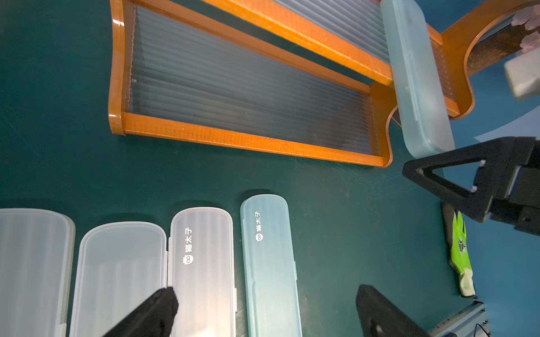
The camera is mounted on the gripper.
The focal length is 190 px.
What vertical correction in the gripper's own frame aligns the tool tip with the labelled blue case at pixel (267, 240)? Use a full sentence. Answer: For the arm to point straight at the labelled blue case at pixel (267, 240), its up/down shift in the tool frame is 97 millimetres down.
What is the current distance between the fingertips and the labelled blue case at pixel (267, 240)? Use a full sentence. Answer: The labelled blue case at pixel (267, 240) lies roughly 168 millimetres from the fingertips.
